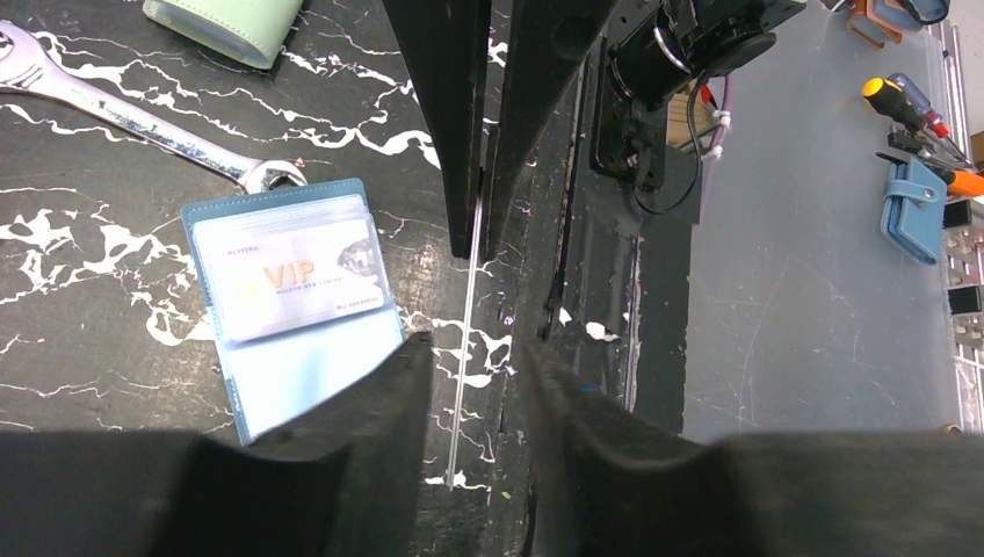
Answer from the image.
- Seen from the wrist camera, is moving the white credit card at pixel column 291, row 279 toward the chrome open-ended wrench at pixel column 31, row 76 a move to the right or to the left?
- left
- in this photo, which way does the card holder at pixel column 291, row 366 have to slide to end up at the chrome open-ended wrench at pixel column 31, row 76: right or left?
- left
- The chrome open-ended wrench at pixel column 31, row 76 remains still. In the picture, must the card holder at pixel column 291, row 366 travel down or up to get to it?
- up
